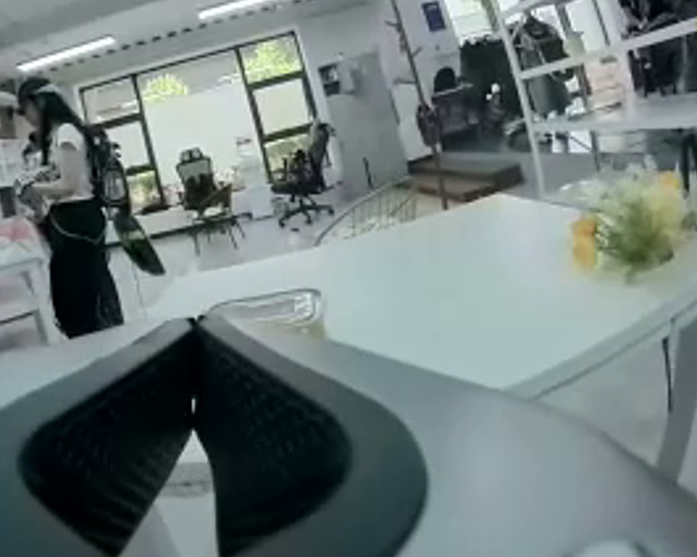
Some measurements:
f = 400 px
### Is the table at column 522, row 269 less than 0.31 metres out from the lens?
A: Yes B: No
B

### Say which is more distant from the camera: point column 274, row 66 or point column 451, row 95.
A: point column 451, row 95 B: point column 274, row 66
A

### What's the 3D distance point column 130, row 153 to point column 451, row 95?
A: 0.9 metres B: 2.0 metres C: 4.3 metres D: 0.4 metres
C

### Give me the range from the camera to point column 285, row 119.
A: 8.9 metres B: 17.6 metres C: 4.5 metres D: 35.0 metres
C

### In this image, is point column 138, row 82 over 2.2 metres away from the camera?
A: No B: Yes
B

